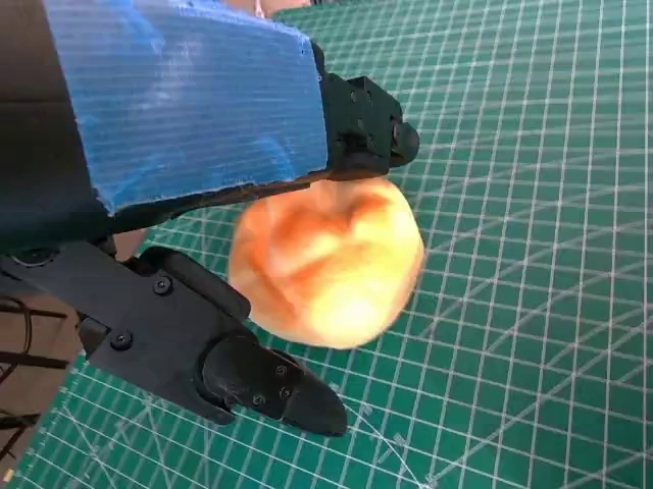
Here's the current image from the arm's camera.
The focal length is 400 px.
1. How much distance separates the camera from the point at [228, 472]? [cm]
15.4
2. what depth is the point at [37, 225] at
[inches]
2.1
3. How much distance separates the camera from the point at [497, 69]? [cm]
21.0
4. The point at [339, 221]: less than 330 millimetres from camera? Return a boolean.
true
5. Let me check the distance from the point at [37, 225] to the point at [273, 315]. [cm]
9.7
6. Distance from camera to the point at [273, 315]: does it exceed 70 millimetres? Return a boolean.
true
